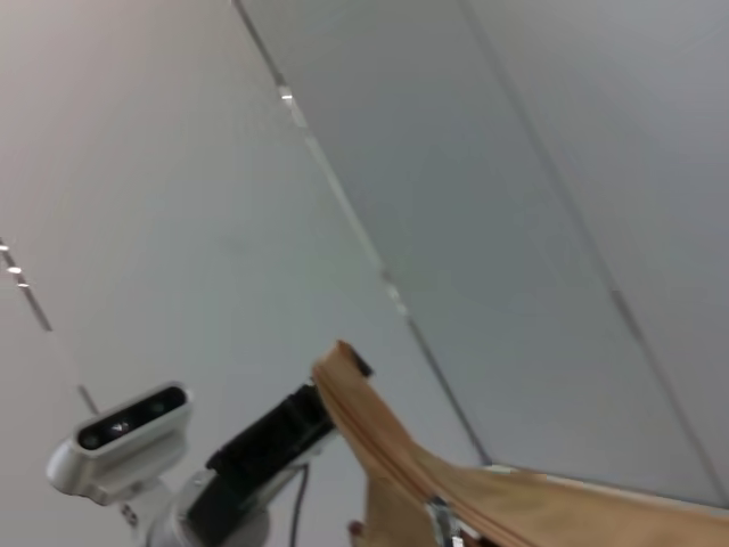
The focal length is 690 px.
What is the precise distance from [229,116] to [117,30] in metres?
0.169

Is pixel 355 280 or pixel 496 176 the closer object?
pixel 496 176

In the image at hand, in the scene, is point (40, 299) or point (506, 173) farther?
point (40, 299)

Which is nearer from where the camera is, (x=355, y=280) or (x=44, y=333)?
(x=44, y=333)

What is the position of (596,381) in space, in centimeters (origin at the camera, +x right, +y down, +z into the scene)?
(21.8, 10.3, 67.5)

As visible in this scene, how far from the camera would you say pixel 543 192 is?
62.3cm

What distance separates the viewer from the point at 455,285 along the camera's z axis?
32.11 inches

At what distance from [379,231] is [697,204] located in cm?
47.6

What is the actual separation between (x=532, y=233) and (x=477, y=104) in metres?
0.132

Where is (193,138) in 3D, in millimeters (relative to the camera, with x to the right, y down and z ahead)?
(-232, -177, 896)

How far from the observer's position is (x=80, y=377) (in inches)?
31.73

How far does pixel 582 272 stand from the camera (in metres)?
0.627

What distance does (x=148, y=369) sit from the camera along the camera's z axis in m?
0.835

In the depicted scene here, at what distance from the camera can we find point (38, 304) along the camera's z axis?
0.801 m

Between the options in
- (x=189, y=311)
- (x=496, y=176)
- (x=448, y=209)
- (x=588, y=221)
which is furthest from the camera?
(x=189, y=311)

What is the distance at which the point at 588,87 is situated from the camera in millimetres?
535

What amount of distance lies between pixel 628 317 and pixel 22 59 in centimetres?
73.9

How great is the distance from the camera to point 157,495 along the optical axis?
422mm

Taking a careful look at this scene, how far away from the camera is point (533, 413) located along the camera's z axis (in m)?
0.792

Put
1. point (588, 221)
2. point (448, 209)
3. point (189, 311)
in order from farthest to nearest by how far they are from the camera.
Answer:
point (189, 311)
point (448, 209)
point (588, 221)

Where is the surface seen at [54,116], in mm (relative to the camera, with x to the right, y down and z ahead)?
(-381, -190, 835)

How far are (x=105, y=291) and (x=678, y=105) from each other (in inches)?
25.56

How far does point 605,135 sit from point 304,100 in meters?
0.497
